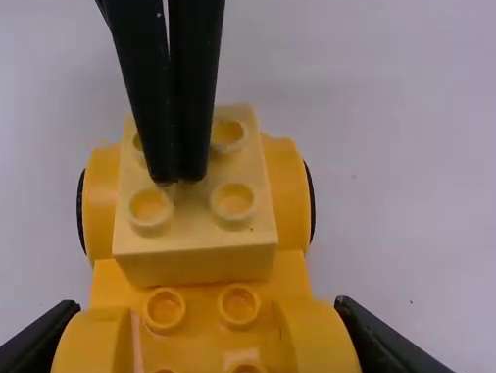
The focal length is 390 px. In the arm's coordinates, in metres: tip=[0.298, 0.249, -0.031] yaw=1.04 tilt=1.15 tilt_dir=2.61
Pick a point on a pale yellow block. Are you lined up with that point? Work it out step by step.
Pale yellow block: at (195, 265)
Where the gripper would land if lowered straight down: (205, 320)
Error right in the picture ≈ -0.002 m
Error up in the picture ≈ 0.005 m
Picture right, in the arm's axes = (cos(yaw), sin(yaw)) = (cos(1.04), sin(1.04)) = (0.506, 0.862)
Picture up, in the arm's axes = (-sin(yaw), cos(yaw)) = (-0.862, 0.506)
Move = error right * picture right + error up * picture up = -0.002 * (0.506, 0.862) + 0.005 * (-0.862, 0.506) = (-0.005, 0.001) m
New position = tip + move = (0.298, 0.249) + (-0.005, 0.001) = (0.293, 0.250) m
Distance to move = sqrt((-0.005)^2 + 0.001^2) = 0.005 m
Lined up (within 0.02 m)? 0.005 < 0.02, so yes
